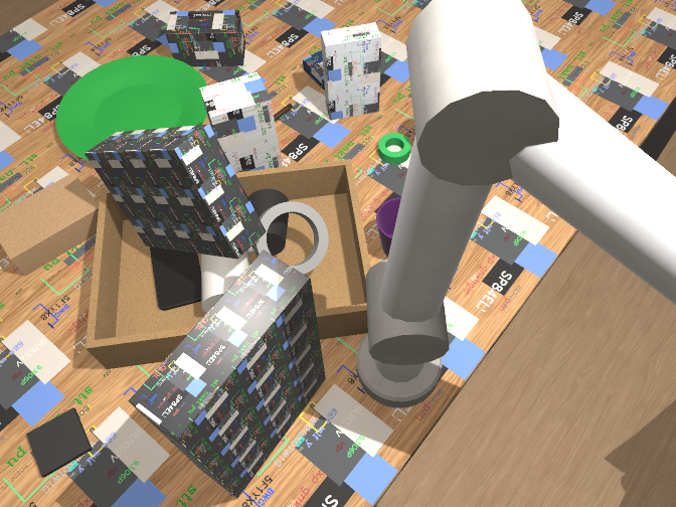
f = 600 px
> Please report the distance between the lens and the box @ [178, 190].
74.7 cm
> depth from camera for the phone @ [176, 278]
90.6 cm
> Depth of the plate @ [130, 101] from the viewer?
111.3 cm
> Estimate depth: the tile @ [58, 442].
78.9 cm
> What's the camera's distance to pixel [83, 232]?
94.7 cm
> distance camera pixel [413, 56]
39.6 cm
